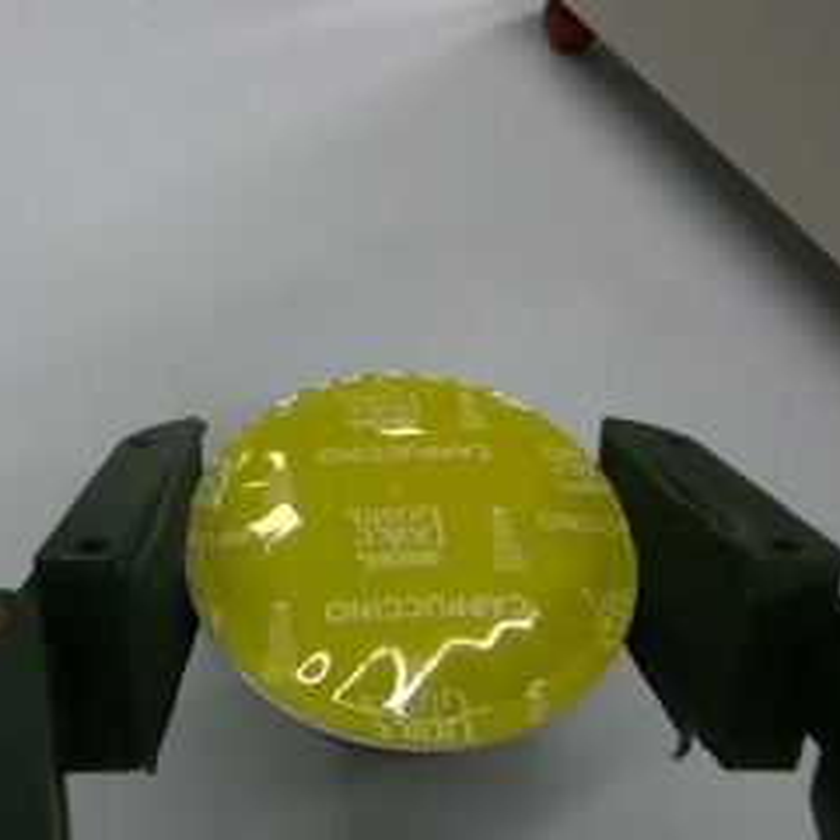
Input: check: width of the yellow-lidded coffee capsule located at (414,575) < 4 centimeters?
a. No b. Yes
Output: a. No
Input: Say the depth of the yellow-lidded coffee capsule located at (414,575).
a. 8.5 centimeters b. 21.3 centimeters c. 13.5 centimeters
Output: a. 8.5 centimeters
